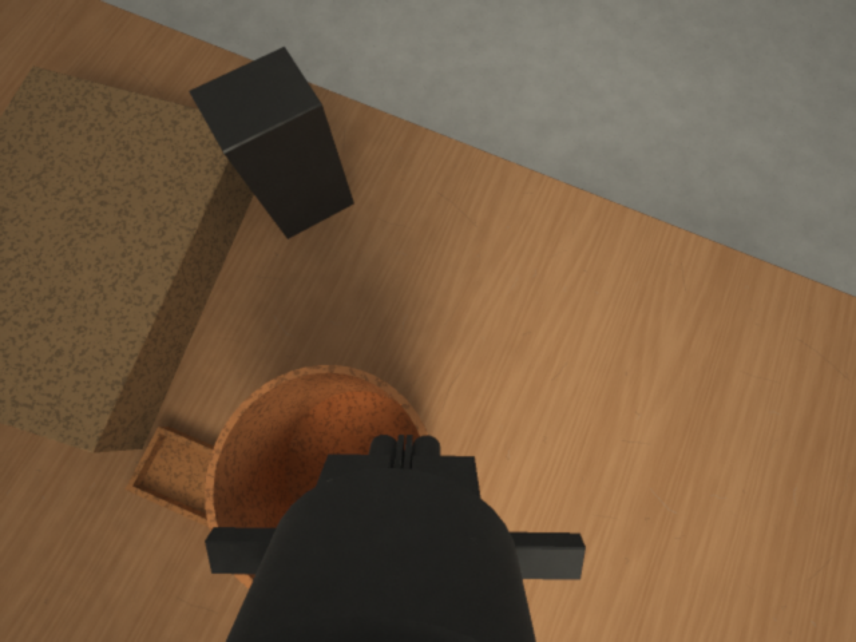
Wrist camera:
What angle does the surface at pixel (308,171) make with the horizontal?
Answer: About 90 deg
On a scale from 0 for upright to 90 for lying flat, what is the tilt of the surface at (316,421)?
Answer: About 90 deg
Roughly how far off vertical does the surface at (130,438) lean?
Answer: About 0 deg
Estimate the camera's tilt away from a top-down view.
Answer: About 14 deg
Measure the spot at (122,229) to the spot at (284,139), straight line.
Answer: About 0.132m
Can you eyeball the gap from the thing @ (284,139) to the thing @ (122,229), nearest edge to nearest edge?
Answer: About 0.005m
